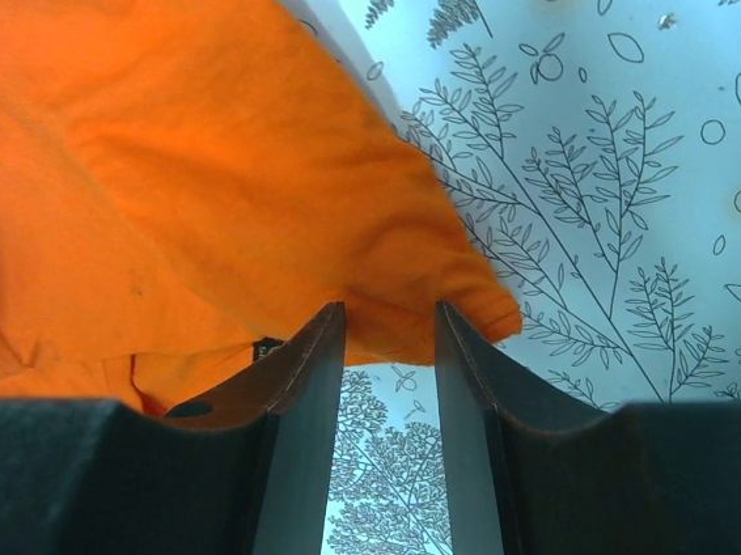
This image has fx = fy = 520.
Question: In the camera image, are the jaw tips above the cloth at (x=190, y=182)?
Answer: no

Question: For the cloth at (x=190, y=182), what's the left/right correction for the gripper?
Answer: left by 2.5 inches

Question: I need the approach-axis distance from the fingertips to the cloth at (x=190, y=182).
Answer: 1.5 inches

